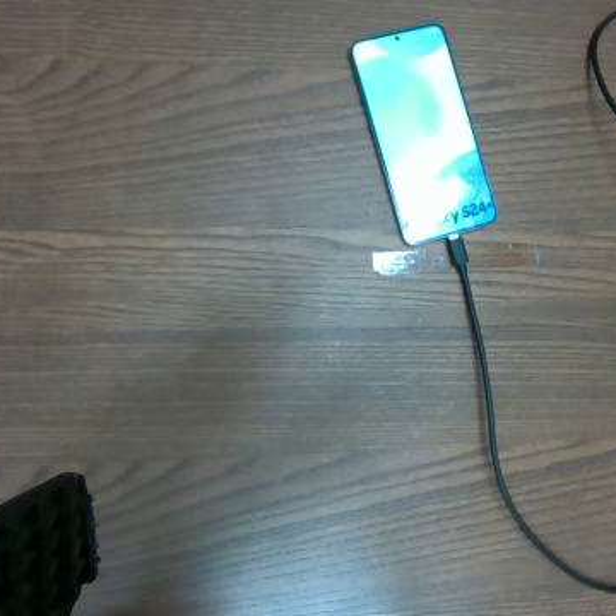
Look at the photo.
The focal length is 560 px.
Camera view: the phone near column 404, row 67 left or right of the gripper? right
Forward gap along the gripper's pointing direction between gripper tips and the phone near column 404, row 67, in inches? 15.0 inches
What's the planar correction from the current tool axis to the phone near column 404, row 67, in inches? right: 1.2 inches, then up: 2.0 inches
